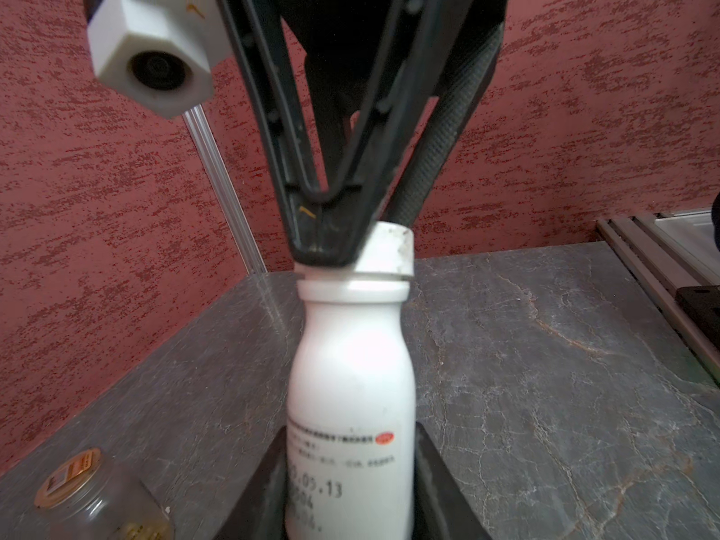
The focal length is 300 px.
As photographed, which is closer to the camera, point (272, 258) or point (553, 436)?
point (553, 436)

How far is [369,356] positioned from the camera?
7.0cm

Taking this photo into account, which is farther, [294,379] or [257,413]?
[257,413]

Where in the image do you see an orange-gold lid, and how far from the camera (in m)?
[69,477], 0.197 m

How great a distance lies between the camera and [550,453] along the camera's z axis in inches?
9.11

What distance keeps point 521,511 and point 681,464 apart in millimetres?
108

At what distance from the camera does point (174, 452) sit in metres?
0.321

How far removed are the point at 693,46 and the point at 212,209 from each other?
2.731 feet

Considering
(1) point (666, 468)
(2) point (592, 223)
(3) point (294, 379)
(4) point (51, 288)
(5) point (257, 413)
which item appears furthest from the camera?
(2) point (592, 223)

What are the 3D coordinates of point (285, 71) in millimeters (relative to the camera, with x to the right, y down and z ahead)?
(-17, -42, 68)

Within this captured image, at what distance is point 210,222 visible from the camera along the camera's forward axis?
691mm

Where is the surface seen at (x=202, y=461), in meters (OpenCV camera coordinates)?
(-0.159, 0.181, 0.301)

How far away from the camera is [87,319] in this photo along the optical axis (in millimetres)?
464

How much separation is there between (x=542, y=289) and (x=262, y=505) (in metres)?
0.422

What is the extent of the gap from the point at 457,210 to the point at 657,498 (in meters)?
0.452

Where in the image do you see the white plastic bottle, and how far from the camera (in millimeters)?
(351,365), 69 millimeters

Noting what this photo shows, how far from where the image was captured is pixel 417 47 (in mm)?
55

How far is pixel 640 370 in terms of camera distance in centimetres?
27.0

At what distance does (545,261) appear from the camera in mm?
457
